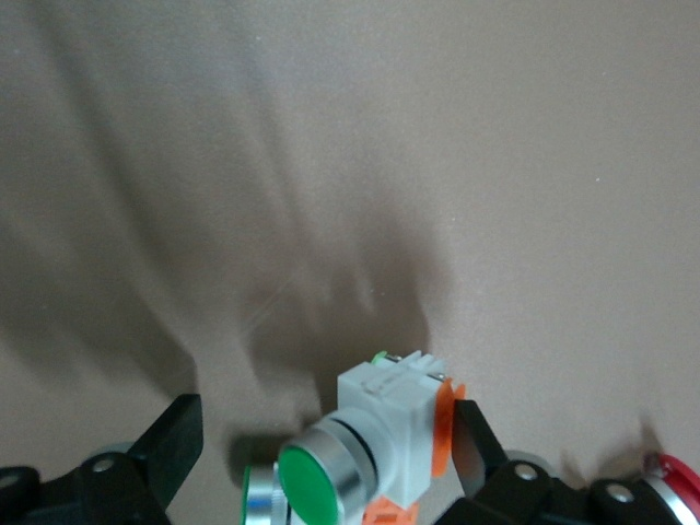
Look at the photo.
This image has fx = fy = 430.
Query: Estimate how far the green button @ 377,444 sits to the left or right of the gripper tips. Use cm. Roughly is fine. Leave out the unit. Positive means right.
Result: 2
